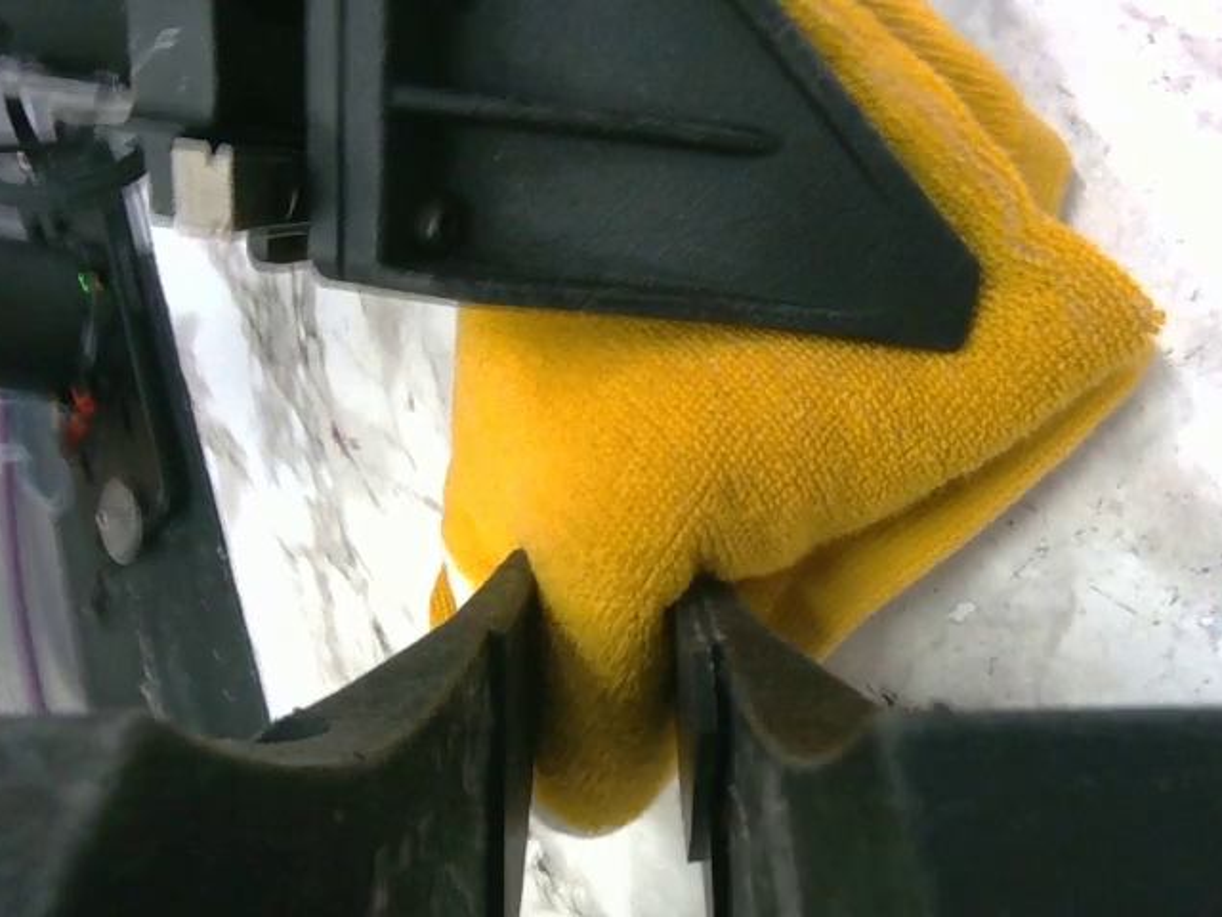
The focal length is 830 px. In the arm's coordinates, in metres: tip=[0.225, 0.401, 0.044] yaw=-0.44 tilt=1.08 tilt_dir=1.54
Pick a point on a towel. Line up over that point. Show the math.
Towel: pixel (787, 463)
Going straight down, the gripper lands at: (696, 559)
Error right in the picture: about 0.043 m
Error up in the picture: about 0.016 m
Picture right, in the arm's axes = (cos(yaw), sin(yaw)) = (cos(-0.44), sin(-0.44)) = (0.905, -0.426)
Picture up, in the arm's axes = (-sin(yaw), cos(yaw)) = (0.426, 0.905)
Move = error right * picture right + error up * picture up = 0.043 * (0.905, -0.426) + 0.016 * (0.426, 0.905) = (0.046, -0.004) m
New position = tip + move = (0.225, 0.401) + (0.046, -0.004) = (0.271, 0.397) m
Distance to move = sqrt(0.046^2 + (-0.004)^2) = 0.046 m
Already lined up (within 0.02 m)? 0.046 >= 0.02, so no
